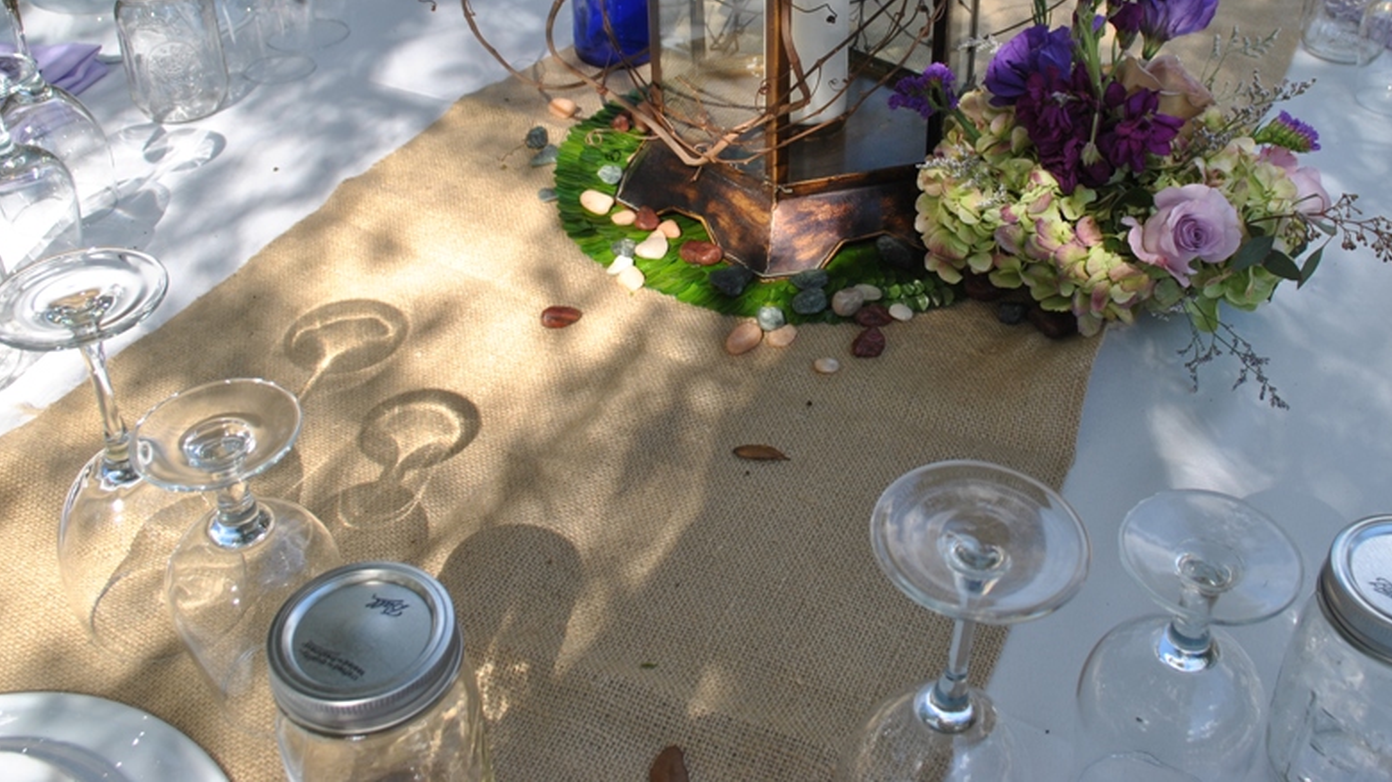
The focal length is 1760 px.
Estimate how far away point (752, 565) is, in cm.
86.1
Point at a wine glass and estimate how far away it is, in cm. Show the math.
Position in the image: (109, 481)
Edge pixels: (70, 254), (136, 656)
Size in the image = √((136 - 70)² + (656 - 254)²) = 407 px
True size ≈ 19.1 cm
Depth = focal length · true size / size in the image = 1760 · 19.1 / 407 = 82.6 cm
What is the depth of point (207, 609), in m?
0.80
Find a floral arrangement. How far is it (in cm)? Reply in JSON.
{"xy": [1125, 166], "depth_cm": 95.6}
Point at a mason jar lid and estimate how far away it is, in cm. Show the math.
Position in the image: (364, 648)
Edge pixels: (270, 691), (454, 606)
Size in the image = √((454 - 270)² + (691 - 606)²) = 203 px
True size ≈ 7.8 cm
Depth = focal length · true size / size in the image = 1760 · 7.8 / 203 = 67.6 cm
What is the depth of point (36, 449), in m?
0.92
